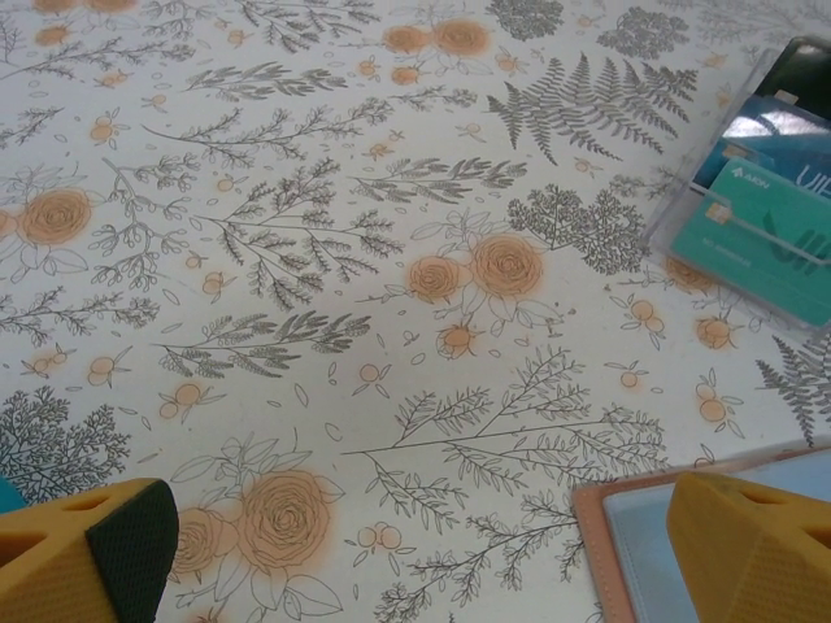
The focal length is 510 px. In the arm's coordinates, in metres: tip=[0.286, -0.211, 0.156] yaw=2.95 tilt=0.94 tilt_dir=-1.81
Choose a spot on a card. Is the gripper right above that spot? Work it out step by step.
Card: pixel (729, 239)
Going straight down, the gripper lands at: (402, 552)
Offset right in the image ≈ 0.175 m
Offset up in the image ≈ 0.150 m
Image right, in the arm's axes = (cos(yaw), sin(yaw)) = (cos(2.95), sin(2.95)) = (-0.982, 0.190)
Image up, in the arm's axes = (-sin(yaw), cos(yaw)) = (-0.190, -0.982)
Move = offset right * image right + offset up * image up = 0.175 * (-0.982, 0.190) + 0.150 * (-0.190, -0.982) = (-0.200, -0.114) m
New position = tip + move = (0.286, -0.211) + (-0.200, -0.114) = (0.086, -0.325) m
Length of the move = sqrt((-0.200)^2 + (-0.114)^2) = 0.230 m
Lined up (within 0.02 m)? 0.230 >= 0.02, so no
